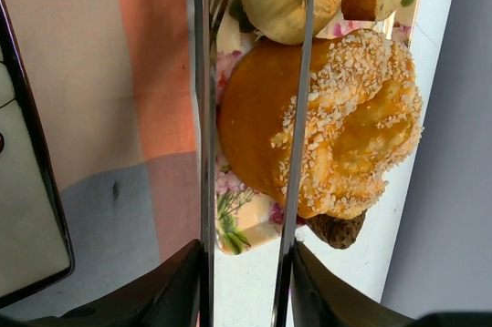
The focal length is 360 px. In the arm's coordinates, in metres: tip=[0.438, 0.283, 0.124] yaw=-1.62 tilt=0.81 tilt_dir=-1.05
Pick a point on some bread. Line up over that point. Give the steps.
Bread: pixel (363, 127)
Spot straight below the gripper: (142, 175)
Offset right in the image ≈ 0.129 m
Offset up in the image ≈ 0.020 m
Image right, in the arm's axes = (cos(yaw), sin(yaw)) = (cos(-1.62), sin(-1.62)) = (-0.049, -0.999)
Image up, in the arm's axes = (-sin(yaw), cos(yaw)) = (0.999, -0.049)
Move = offset right · image right + offset up · image up = 0.129 · (-0.049, -0.999) + 0.020 · (0.999, -0.049) = (0.014, -0.130) m
New position = tip + move = (0.438, 0.283) + (0.014, -0.130) = (0.452, 0.153) m
Length of the move = √(0.014² + (-0.130)²) = 0.131 m
Lined up before moving (within 0.02 m)? 0.131 ≥ 0.02, so no
